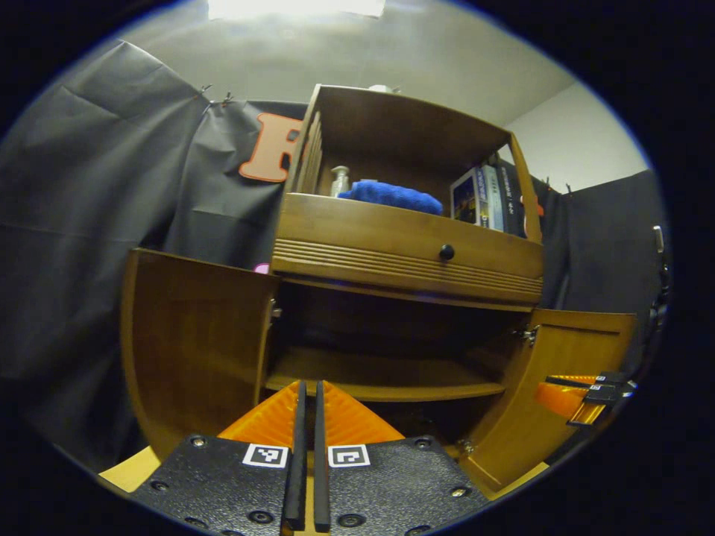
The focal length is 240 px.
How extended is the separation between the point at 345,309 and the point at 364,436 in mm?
586

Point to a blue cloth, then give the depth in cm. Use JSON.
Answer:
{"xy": [391, 195], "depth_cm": 42.4}

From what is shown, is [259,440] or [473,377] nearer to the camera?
[259,440]

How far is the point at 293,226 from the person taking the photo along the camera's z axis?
35.7 centimetres

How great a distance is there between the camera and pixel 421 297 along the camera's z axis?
380 millimetres

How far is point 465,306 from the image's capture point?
1.286ft

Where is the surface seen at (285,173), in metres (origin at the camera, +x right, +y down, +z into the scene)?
(-0.238, -0.375, 0.739)

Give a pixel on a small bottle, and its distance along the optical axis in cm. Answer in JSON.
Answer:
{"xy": [340, 179], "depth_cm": 61.1}

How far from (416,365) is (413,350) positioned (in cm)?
10.3

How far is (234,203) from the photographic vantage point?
65.9 centimetres

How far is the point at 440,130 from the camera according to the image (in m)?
0.576

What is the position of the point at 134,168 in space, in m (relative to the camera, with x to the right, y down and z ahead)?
(-0.560, -0.307, 0.360)

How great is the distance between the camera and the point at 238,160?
686mm

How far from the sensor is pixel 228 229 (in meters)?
0.639

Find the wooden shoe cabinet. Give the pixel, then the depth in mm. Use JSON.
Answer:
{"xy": [405, 253], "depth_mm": 371}

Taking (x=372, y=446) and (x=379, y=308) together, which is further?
(x=379, y=308)

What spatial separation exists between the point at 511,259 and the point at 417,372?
14.44 inches

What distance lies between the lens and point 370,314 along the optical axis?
66.9cm

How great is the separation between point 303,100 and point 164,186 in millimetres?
711

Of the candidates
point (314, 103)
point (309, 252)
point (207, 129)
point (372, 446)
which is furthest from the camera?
point (207, 129)
